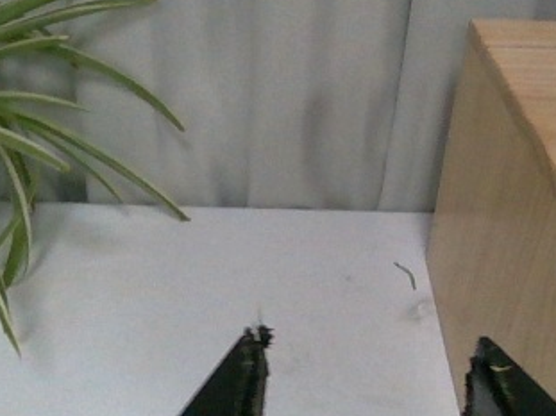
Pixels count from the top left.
Along the camera's viewing axis, point (279, 40) is 53.9 cm out.
Along the camera's viewing axis, point (274, 291) is 55.3 cm out.
Along the camera's viewing axis, point (406, 156) is 59.9 cm out.
Along the camera's viewing axis, point (374, 254) is 59.5 cm out.
